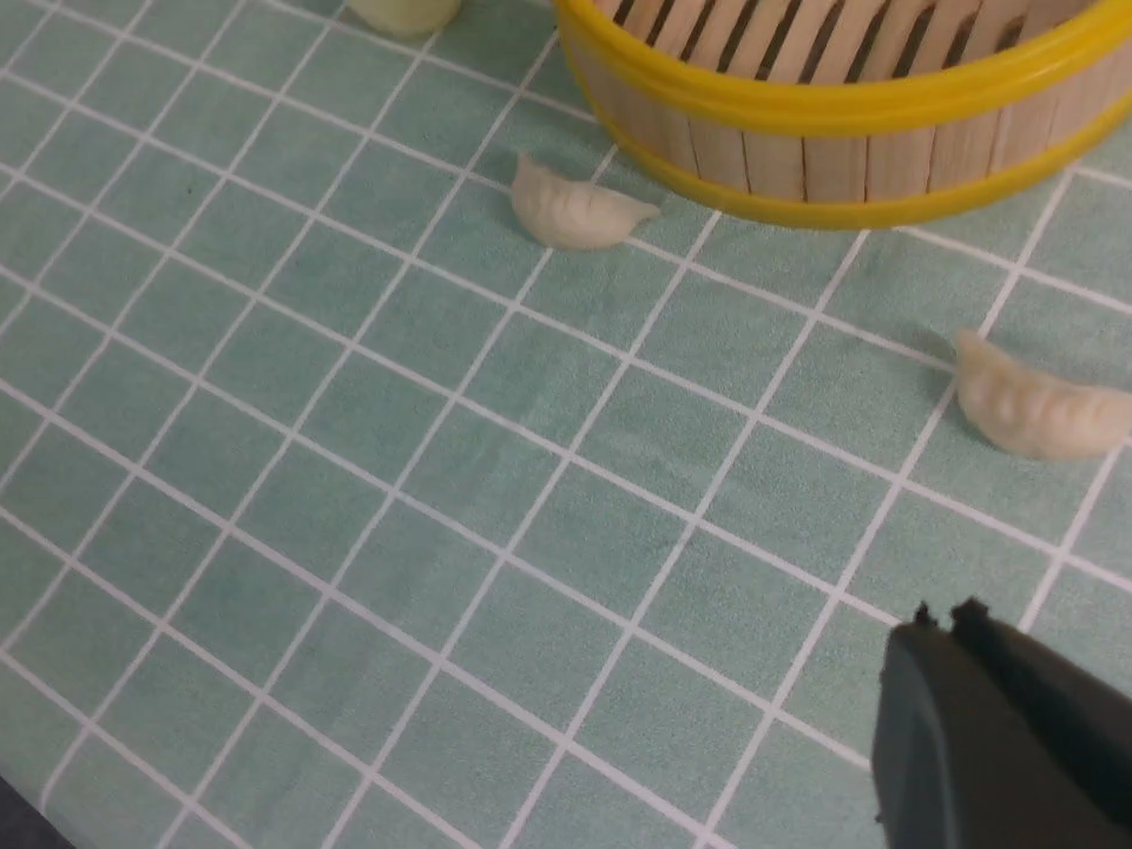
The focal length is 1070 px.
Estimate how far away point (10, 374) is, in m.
0.446
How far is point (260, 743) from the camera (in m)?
0.358
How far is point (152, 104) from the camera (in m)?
0.480
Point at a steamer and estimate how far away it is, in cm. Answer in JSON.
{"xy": [871, 142], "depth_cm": 31.9}
